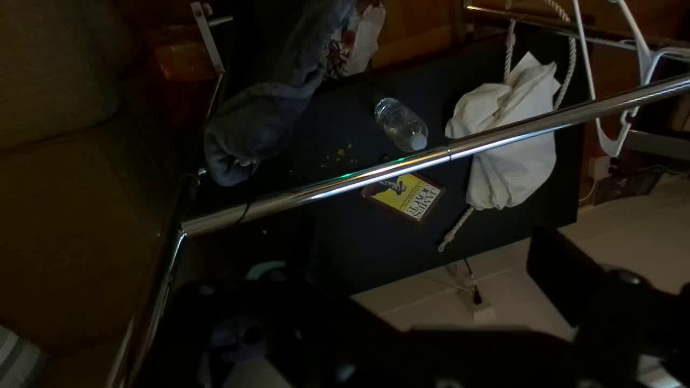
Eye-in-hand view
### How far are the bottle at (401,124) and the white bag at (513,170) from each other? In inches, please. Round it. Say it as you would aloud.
thirteen inches

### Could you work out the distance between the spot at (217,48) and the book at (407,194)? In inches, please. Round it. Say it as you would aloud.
twenty-five inches

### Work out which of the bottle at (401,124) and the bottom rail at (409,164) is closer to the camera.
the bottom rail

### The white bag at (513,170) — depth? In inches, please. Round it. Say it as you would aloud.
thirty-five inches

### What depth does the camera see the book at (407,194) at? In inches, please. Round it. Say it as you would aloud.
thirty-seven inches

